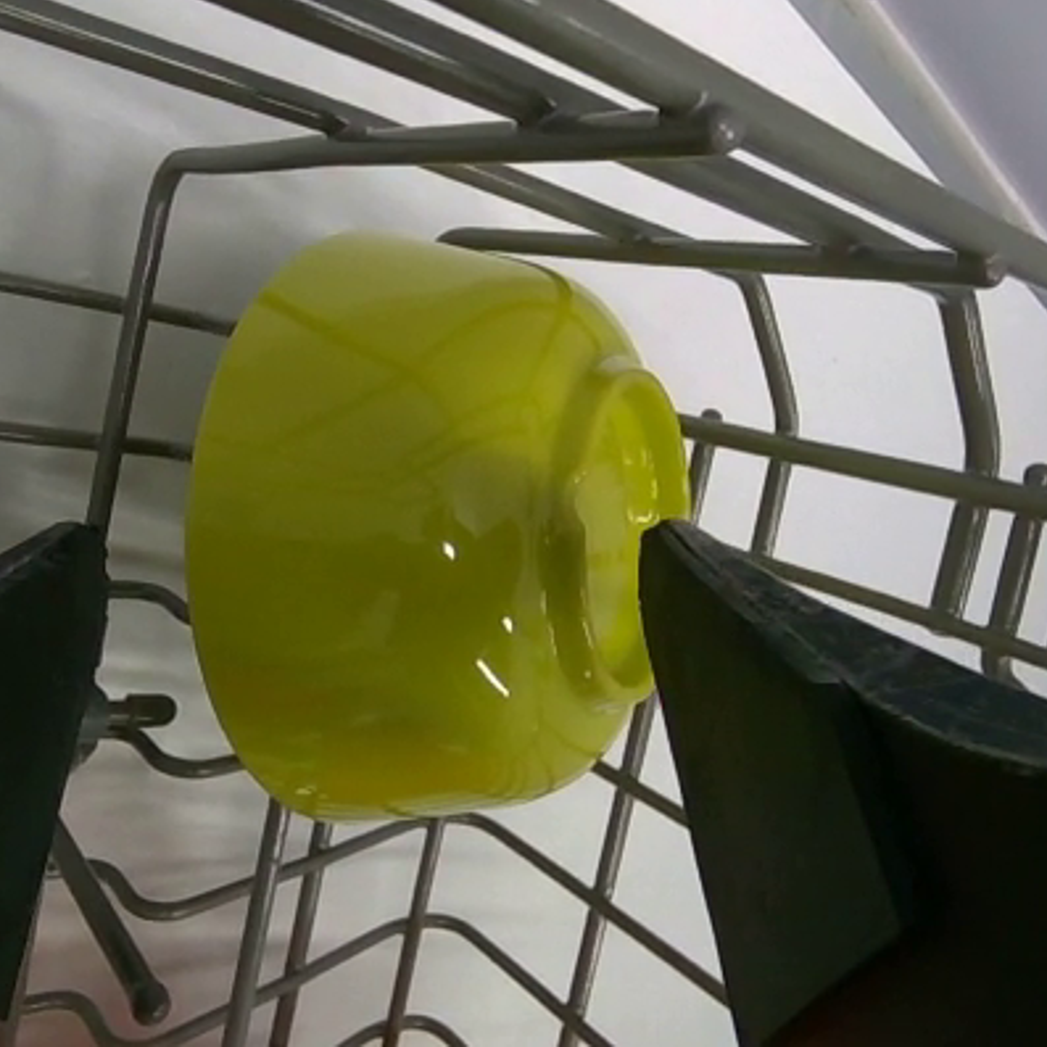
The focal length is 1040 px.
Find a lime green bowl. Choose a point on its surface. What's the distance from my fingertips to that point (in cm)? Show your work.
Where the fingertips would meet: pixel (373, 541), depth ≈ 14.9 cm
Lime green bowl: pixel (439, 447), depth ≈ 15.5 cm
Forward = object depth - fingertip depth = 15.5 - 14.9 = 0.6 cm
Right of the fingertips ≈ 1.0 cm
Down from the fingertips ≈ -1.4 cm
Straight-line distance = sqrt(forward^2 + right^2 + down^2) = sqrt(0.6^2 + 1.0^2 + (-1.4)^2) = 1.8 cm
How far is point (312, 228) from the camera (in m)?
0.25
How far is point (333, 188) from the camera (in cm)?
25.4
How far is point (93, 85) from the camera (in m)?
0.21
